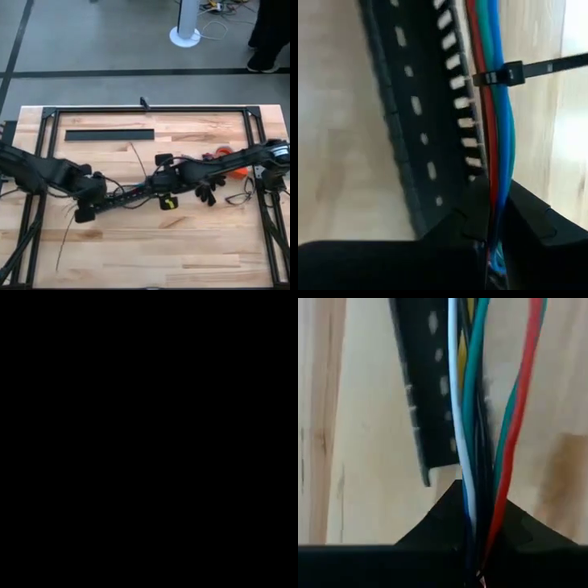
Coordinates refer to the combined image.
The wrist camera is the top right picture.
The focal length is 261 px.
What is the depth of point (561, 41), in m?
0.243
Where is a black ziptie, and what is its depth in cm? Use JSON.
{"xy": [494, 78], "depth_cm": 7.2}
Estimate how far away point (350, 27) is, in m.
0.172
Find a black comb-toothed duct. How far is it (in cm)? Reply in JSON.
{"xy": [419, 121], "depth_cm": 18.7}
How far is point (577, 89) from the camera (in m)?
0.254
